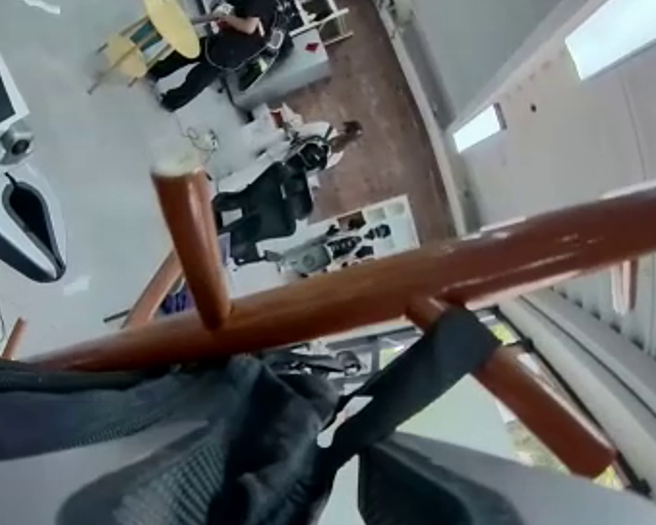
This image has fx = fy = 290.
Give the depth of the point at (326,14) relative to the camera.

3.51 m

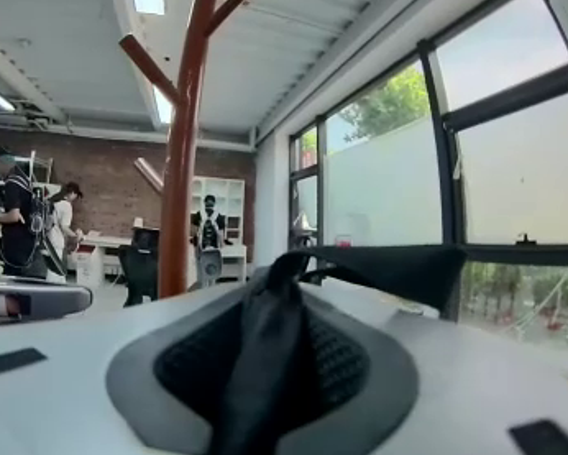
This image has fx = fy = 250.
Give the depth of the point at (117,132) relative to the camera.

3.69 m

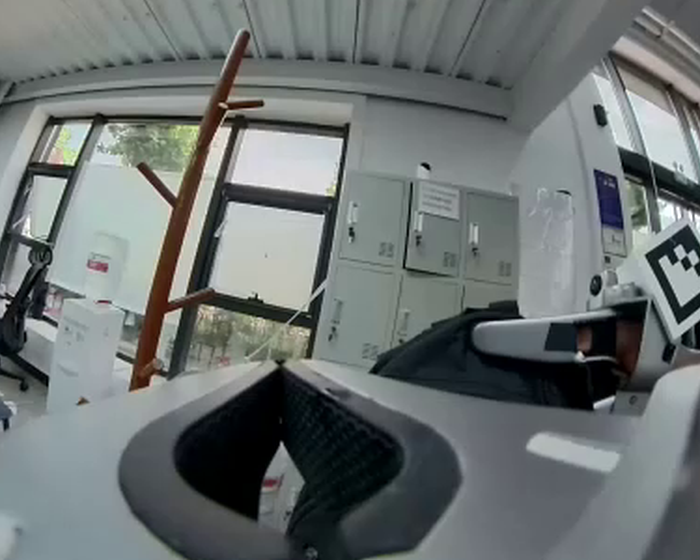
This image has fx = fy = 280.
Give the depth of the point at (70,224) relative to the camera.

1.87 m

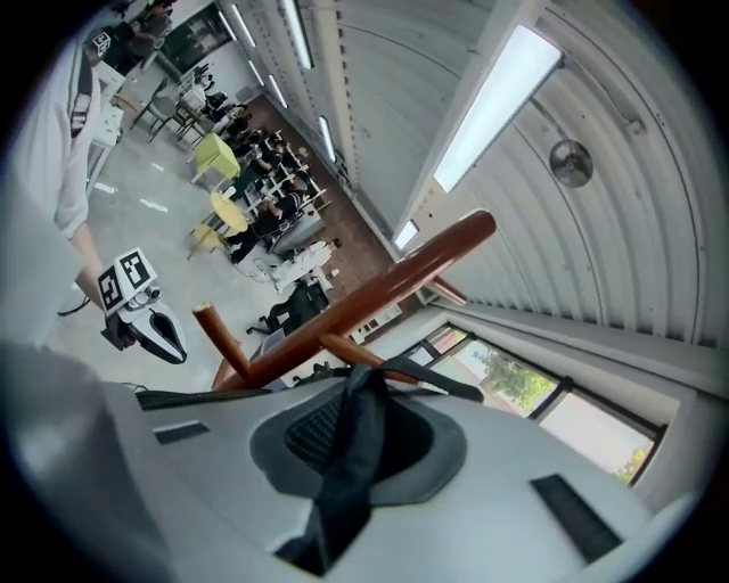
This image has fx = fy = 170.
Give the depth of the point at (390,244) relative to the camera.

4.42 m

